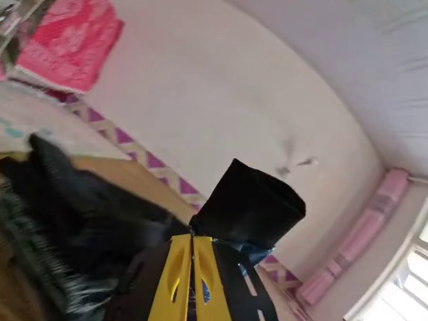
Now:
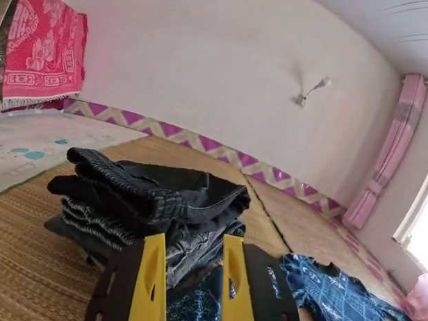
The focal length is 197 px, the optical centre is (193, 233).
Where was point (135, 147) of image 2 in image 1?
[112, 165]
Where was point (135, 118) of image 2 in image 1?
[125, 139]
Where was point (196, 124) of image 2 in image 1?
[180, 165]
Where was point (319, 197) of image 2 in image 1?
[278, 267]
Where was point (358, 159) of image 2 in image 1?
[324, 239]
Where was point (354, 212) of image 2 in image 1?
[309, 288]
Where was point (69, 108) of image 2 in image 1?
[69, 104]
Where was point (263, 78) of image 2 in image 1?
[257, 142]
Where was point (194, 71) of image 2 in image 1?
[196, 114]
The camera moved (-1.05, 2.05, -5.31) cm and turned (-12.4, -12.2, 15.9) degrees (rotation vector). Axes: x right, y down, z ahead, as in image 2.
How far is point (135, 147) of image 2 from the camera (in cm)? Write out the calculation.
In image 1: (112, 165)
Lens distortion: too large to triangulate
Depth ≈ 115.4 cm
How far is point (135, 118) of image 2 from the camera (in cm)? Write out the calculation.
In image 1: (125, 139)
Lens distortion: too large to triangulate
Depth ≈ 167.4 cm
